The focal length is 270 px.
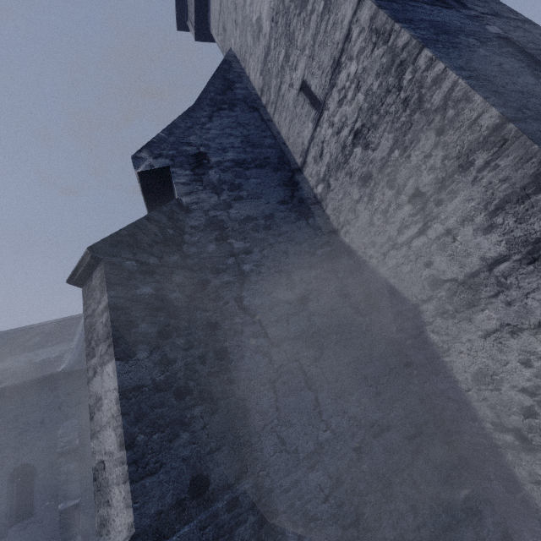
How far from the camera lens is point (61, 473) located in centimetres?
1023

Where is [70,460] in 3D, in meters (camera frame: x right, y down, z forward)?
(-7.79, 7.39, 10.54)

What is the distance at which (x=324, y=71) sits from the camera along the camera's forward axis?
4.06 metres

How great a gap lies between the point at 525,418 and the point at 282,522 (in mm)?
2486

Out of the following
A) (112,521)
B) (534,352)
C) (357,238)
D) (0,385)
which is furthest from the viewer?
(0,385)

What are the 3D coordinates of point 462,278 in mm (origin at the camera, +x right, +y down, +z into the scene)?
(1975, 82, 2777)

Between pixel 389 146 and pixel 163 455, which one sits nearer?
pixel 163 455

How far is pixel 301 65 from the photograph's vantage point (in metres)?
4.55

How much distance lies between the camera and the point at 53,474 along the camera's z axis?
10891mm

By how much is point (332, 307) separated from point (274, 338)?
993mm

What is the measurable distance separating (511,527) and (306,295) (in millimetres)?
3278

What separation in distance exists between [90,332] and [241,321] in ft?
5.40

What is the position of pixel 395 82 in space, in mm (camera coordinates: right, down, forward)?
(1390, -2097, 3016)

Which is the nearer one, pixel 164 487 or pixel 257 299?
pixel 164 487

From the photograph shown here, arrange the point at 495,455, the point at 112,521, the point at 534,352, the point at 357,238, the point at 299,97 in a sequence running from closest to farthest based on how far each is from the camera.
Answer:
the point at 112,521, the point at 534,352, the point at 495,455, the point at 357,238, the point at 299,97

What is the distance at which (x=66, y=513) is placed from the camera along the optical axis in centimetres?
964

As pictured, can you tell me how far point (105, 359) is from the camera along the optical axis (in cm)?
248

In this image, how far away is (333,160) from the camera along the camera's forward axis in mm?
4301

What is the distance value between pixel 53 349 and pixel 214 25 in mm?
16133

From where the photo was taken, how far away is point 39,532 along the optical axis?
33.0 ft

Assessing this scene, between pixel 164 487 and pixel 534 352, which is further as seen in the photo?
pixel 534 352

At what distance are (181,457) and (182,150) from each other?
467 cm

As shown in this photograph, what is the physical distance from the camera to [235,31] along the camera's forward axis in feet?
22.3
